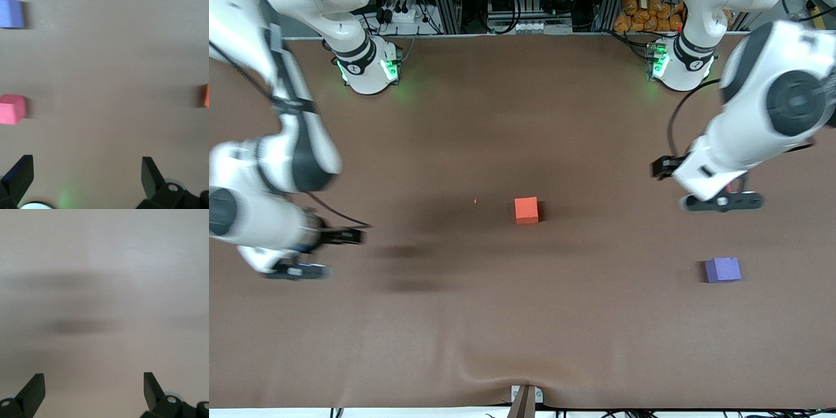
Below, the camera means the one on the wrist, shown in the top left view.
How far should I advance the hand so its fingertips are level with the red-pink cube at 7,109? 296 mm.
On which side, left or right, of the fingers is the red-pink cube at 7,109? Left.
